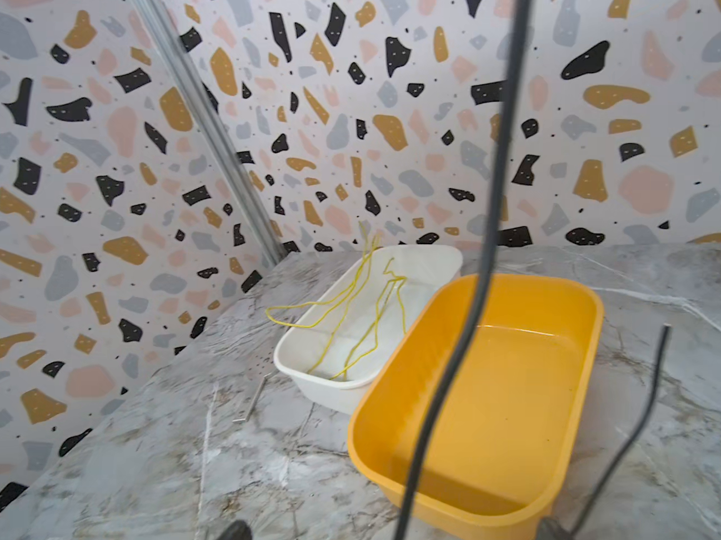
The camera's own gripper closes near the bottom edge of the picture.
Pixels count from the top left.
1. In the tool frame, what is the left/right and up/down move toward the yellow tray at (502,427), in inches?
Go 4 in to the right and 6 in down.
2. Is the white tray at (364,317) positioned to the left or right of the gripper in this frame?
That's left.
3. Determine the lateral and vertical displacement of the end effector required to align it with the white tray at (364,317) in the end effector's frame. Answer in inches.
To center the white tray at (364,317) on the tool axis, the gripper moves 1 in to the left and 6 in down.
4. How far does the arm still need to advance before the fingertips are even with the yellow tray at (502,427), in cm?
Roughly 20 cm.
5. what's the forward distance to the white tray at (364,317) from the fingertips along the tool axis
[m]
0.42 m in the pointing direction.
